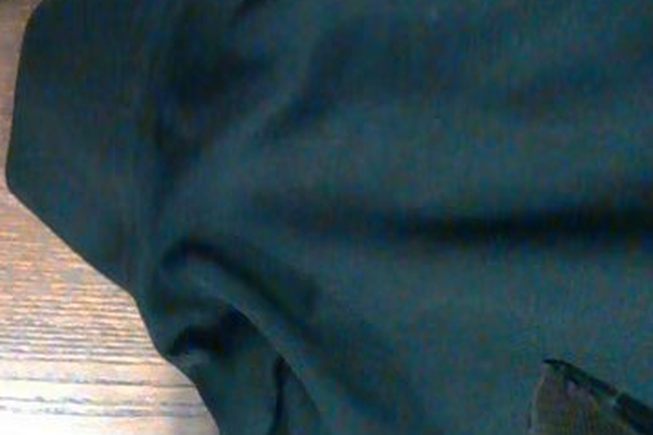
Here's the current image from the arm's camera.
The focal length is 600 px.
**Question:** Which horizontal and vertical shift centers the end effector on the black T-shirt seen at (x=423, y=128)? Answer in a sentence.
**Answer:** Move 6cm to the right and 0cm up to align with the black T-shirt.

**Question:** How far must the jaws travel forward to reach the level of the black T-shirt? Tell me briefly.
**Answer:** 12cm.

